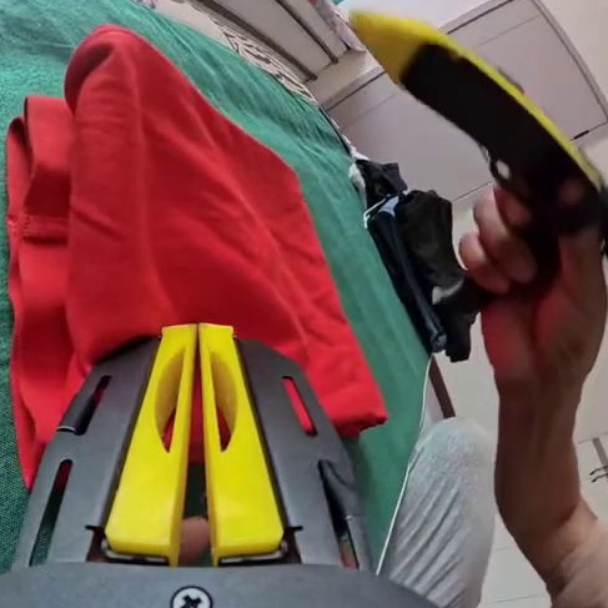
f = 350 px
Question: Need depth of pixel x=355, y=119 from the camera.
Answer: 121.1 in

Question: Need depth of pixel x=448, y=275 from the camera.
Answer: 45.0 in

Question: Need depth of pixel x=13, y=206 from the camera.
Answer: 6.5 in

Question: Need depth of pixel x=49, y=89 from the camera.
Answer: 9.7 in

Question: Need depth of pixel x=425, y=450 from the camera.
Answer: 25.2 in

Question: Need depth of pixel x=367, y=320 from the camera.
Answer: 26.6 in

